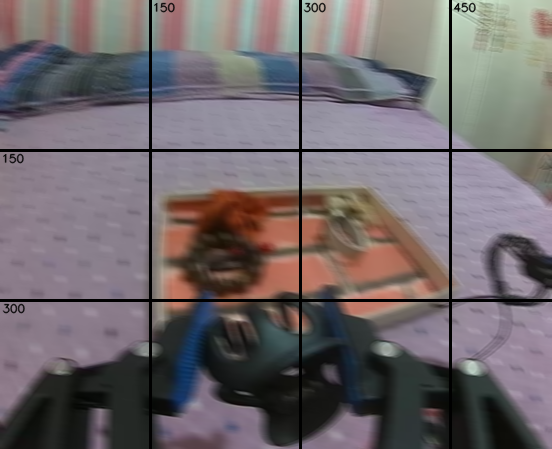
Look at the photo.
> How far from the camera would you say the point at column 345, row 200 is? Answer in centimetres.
The z-distance from the camera to the point at column 345, row 200 is 45.9cm.
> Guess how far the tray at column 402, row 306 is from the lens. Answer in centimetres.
The camera sees the tray at column 402, row 306 at a depth of 27.7cm.
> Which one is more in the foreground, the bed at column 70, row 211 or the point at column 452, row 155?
Measured from the camera, the closer of the bed at column 70, row 211 and the point at column 452, row 155 is the bed at column 70, row 211.
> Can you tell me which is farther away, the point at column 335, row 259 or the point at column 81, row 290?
Between the point at column 335, row 259 and the point at column 81, row 290, the one lying at greater depth is the point at column 335, row 259.
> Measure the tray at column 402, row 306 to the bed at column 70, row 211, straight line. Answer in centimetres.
The segment joining the tray at column 402, row 306 and the bed at column 70, row 211 has a length of 46.8cm.
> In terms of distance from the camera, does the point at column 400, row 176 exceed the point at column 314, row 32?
no
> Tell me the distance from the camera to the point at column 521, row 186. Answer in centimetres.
Seen from the camera, the point at column 521, row 186 lies at a depth of 68.8cm.
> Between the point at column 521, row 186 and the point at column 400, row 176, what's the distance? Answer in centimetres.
The actual distance between the point at column 521, row 186 and the point at column 400, row 176 is close to 49.1cm.
